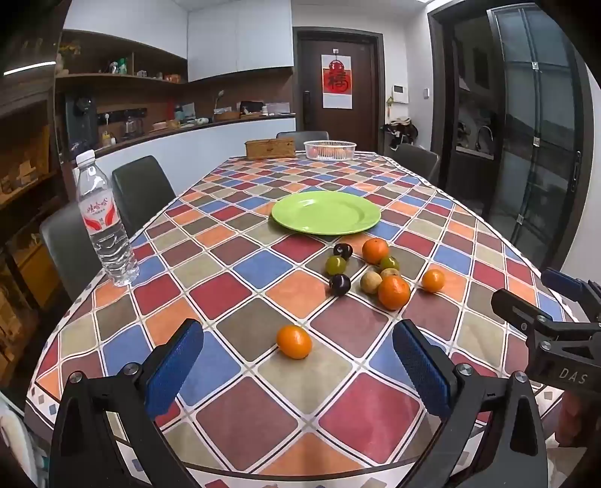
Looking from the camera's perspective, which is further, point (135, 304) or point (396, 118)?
point (396, 118)

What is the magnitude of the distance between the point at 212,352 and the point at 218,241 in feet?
0.76

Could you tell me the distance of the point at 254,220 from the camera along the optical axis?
0.47 metres

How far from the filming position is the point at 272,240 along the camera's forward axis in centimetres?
39.6

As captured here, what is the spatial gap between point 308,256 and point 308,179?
1.431ft

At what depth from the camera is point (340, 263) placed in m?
0.30

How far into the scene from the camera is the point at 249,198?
58.9cm

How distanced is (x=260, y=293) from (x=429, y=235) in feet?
1.09

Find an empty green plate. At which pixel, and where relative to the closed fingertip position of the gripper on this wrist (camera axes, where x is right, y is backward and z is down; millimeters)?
(326, 212), offset (59, -346, -124)

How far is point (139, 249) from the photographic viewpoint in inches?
15.55

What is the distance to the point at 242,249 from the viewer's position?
37.6cm

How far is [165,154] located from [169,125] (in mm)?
737

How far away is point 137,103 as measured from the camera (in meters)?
1.25

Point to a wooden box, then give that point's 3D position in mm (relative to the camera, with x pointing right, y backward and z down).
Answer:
(269, 147), at (-140, -1060, -537)

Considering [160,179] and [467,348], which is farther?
[160,179]

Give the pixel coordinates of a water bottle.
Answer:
(105,222)

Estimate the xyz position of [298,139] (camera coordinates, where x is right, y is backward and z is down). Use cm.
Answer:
(0.1, -137.7, -75.7)

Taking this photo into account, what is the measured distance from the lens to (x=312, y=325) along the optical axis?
9.47 inches

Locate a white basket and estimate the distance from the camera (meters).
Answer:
[329, 149], 0.985 meters

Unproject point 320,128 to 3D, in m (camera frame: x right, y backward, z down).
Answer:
(0.248, -2.293, -1.417)
